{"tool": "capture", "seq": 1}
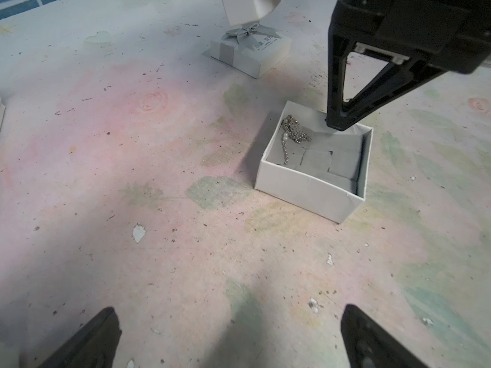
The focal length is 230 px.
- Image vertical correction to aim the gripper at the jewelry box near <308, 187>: up
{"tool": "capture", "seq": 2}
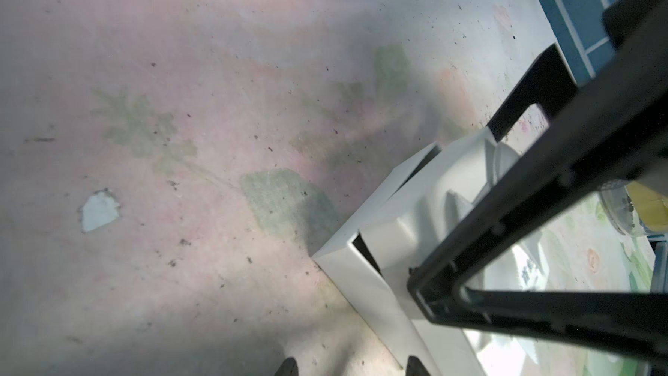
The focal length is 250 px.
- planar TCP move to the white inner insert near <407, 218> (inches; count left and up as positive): -0.7, 2.0
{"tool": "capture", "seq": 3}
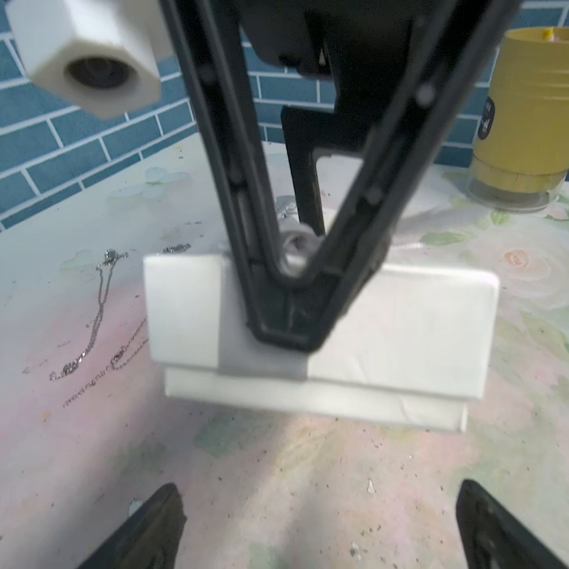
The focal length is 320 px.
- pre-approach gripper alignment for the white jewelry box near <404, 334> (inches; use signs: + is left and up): -0.7, 2.1
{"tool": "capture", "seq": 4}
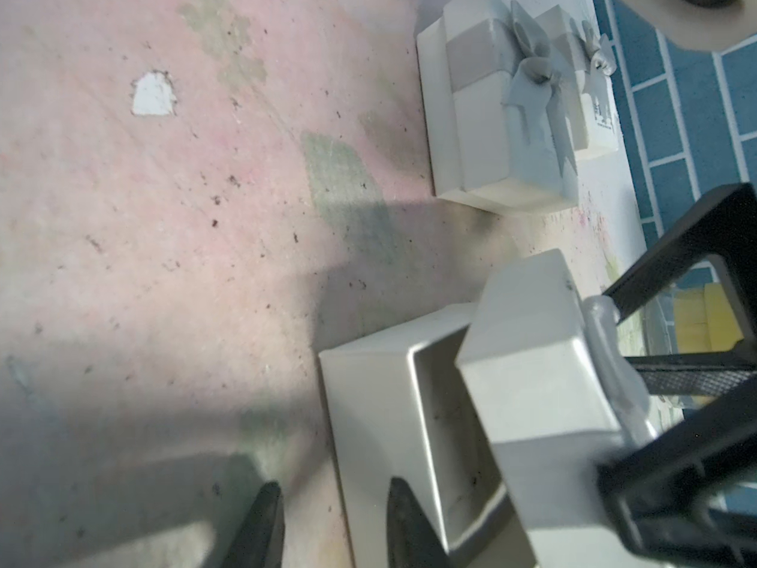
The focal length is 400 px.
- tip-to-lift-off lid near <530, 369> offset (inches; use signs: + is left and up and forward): -1.5, 1.4, -0.1
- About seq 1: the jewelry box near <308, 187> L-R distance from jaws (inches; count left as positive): -2.2
